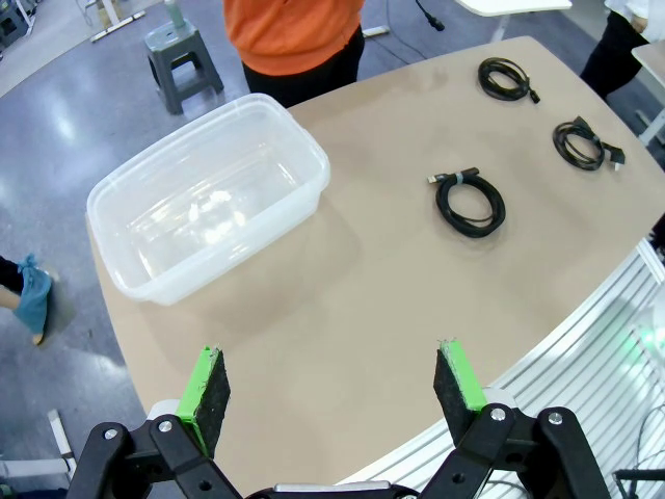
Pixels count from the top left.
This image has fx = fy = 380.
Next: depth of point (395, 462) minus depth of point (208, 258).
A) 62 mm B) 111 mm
B)
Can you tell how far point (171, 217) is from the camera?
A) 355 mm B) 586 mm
B)
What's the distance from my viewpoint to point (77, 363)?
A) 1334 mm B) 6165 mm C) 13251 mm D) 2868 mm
A)
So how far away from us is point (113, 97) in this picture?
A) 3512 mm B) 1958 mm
B)
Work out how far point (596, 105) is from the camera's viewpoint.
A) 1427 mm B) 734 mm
B)
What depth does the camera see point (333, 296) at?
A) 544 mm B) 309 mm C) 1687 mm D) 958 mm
A)
